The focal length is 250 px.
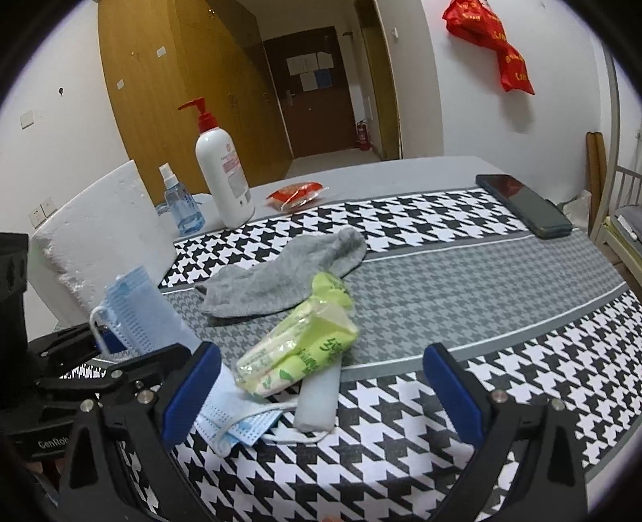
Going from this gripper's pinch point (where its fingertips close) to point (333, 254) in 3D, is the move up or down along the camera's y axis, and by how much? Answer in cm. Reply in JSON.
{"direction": "up", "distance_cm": 5.3}

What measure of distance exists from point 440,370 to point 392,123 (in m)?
2.813

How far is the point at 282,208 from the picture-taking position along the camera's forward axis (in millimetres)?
330

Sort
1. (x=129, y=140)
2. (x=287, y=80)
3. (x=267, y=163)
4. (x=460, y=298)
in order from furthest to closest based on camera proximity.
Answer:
(x=287, y=80), (x=267, y=163), (x=129, y=140), (x=460, y=298)

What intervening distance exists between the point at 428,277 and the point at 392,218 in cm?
10.5

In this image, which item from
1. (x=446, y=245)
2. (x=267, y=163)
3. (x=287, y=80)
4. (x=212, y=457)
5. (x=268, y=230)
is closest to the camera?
(x=212, y=457)

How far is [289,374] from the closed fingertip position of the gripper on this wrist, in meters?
0.028

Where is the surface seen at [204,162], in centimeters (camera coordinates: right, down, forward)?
(-15.4, -14.6, 27.5)

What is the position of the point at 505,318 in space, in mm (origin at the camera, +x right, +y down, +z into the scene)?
(138, 34, 144)

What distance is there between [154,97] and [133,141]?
13.26 inches

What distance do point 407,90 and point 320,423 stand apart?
1.832 metres

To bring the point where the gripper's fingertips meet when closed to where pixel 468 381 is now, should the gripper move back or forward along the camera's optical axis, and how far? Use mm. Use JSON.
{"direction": "back", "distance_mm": 57}

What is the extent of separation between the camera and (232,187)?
0.310 meters

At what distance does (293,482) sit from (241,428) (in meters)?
0.044

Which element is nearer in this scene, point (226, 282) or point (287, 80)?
point (226, 282)

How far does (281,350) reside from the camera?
13.3 centimetres

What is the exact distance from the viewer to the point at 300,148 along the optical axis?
3.486 m

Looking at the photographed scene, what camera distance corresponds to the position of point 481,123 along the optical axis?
0.909 meters

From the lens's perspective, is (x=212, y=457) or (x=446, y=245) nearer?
(x=212, y=457)

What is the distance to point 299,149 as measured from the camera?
137.27 inches

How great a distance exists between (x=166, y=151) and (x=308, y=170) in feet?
6.793

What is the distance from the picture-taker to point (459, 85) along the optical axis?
79.9 cm

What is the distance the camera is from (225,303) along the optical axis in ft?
0.680

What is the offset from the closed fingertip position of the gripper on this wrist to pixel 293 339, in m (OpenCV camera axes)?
(-0.017, 0.001, 0.005)

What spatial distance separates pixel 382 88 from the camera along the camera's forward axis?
1992mm

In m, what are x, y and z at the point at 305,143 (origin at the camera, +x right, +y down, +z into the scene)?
(-0.247, -2.011, 3.426)
